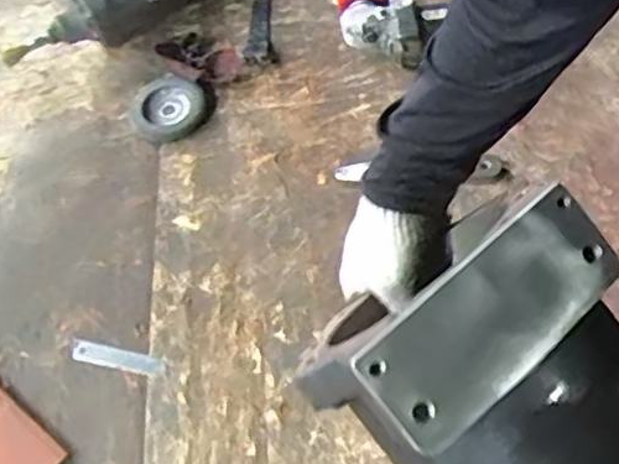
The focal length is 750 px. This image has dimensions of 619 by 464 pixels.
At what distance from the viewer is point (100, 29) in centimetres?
97.1

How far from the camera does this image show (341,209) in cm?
81.5

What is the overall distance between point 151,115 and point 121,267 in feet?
0.62

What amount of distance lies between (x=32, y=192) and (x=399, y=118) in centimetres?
55.2

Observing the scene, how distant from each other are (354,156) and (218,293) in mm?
209

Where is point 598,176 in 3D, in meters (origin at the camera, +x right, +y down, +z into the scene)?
(0.313, -0.059, 0.779)

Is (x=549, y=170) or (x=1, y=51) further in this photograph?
(x=1, y=51)

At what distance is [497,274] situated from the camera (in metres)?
0.41

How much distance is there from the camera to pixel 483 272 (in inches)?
15.88

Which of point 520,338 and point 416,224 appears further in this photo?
point 416,224

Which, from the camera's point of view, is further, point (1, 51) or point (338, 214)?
point (1, 51)

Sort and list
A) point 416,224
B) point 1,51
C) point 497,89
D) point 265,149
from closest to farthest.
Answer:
point 497,89 < point 416,224 < point 265,149 < point 1,51

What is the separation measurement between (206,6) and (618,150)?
0.55m

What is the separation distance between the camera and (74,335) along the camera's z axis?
0.81m

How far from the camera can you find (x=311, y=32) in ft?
3.07

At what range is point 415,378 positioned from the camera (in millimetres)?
391

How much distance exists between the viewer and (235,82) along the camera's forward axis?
2.987 ft

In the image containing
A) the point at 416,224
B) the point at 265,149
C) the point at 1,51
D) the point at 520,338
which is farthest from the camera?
the point at 1,51

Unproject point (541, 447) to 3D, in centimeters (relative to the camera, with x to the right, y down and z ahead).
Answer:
(12.5, 11.5, 40.1)

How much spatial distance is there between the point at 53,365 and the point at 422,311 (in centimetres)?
51.6

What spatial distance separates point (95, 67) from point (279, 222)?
0.34 m

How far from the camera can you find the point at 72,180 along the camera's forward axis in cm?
91.7

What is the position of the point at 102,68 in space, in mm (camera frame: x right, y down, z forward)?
(-259, -209, 979)
